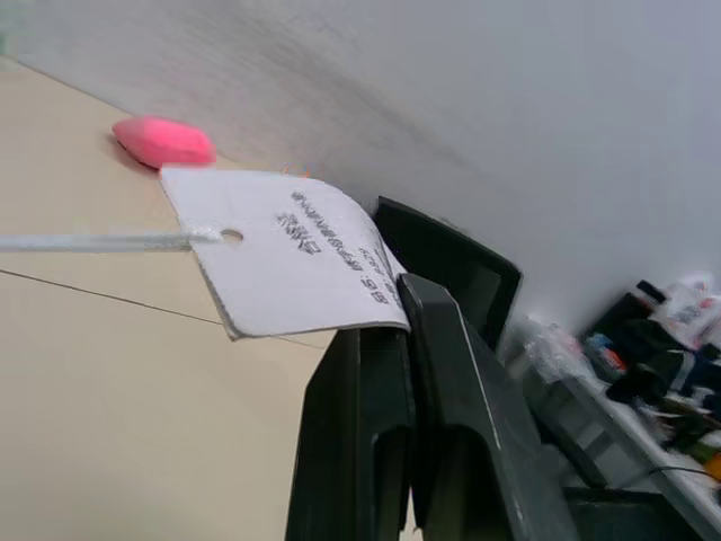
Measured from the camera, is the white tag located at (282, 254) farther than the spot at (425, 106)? no
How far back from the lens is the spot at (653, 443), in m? I'd estimate 1.048 m.
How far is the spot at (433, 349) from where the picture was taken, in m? 0.065 m.
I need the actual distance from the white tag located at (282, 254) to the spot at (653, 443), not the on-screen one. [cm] Approximately 127.9 cm.
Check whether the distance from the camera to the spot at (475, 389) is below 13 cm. yes
